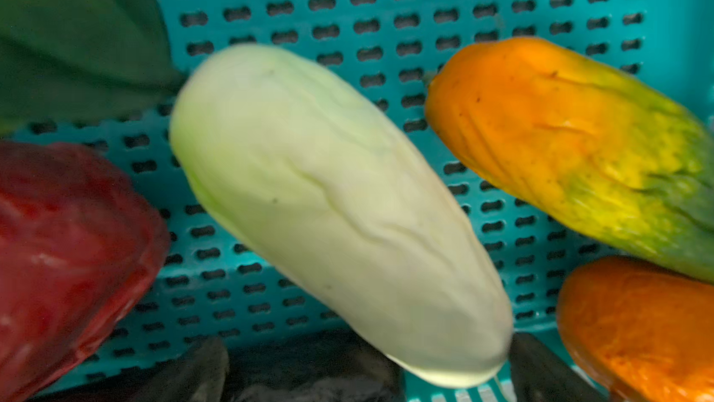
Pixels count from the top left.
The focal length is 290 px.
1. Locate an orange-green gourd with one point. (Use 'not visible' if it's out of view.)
(588, 151)
